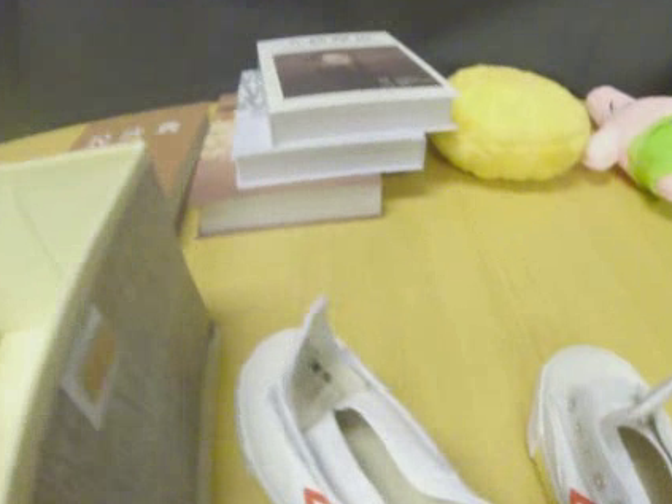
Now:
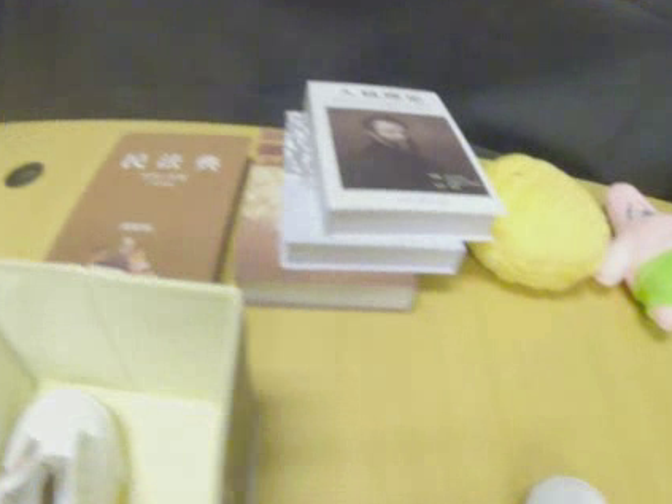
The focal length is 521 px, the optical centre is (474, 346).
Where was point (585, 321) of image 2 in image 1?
[584, 209]
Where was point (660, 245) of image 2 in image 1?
[645, 119]
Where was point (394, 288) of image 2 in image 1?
[359, 192]
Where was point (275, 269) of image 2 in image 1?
[232, 191]
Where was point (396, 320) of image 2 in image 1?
[369, 226]
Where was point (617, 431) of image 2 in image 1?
[644, 311]
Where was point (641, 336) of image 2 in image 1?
[650, 218]
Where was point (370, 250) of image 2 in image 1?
[323, 153]
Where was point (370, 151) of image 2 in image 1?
[317, 75]
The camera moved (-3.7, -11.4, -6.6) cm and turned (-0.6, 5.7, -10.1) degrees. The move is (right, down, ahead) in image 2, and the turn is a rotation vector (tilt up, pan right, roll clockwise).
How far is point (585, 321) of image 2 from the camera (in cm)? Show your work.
Match in image 1: (584, 209)
Lens distortion: too large to triangulate
Depth by eye ≈ 58.0 cm
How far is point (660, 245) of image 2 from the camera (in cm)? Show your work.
Match in image 1: (645, 119)
Lens distortion: too large to triangulate
Depth by eye ≈ 59.7 cm
